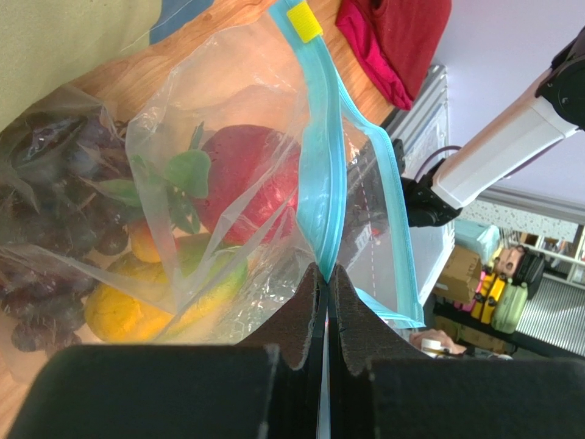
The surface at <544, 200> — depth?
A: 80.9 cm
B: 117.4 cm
A
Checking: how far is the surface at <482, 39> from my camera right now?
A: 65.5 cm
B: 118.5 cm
A
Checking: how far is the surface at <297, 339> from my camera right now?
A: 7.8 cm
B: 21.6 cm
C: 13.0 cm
A
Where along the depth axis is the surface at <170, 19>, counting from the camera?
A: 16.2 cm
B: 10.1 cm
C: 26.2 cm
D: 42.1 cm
C
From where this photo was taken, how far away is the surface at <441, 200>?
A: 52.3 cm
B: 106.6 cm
A
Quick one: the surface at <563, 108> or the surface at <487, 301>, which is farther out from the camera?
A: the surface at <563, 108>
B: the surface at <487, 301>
B
